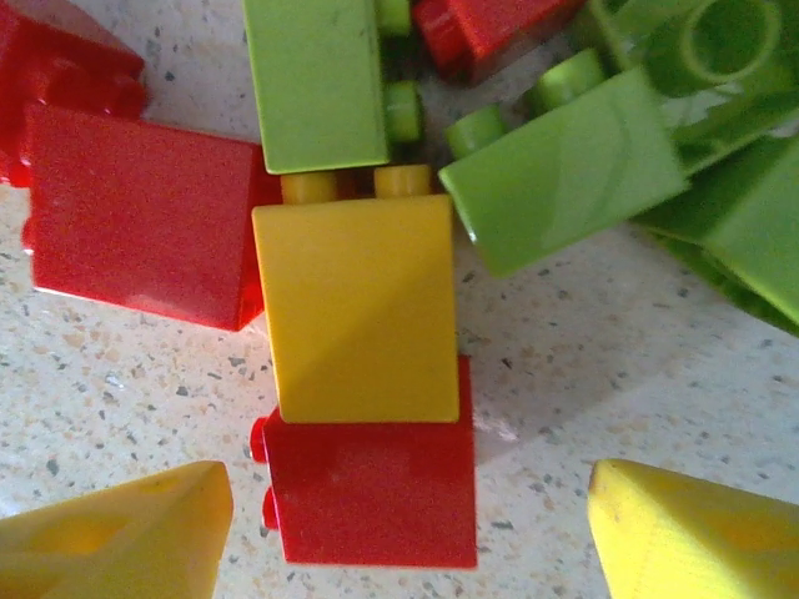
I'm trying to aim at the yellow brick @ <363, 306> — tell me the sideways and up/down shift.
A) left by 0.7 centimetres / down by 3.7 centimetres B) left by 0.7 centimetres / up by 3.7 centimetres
B)
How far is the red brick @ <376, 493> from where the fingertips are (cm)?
0.7 centimetres.
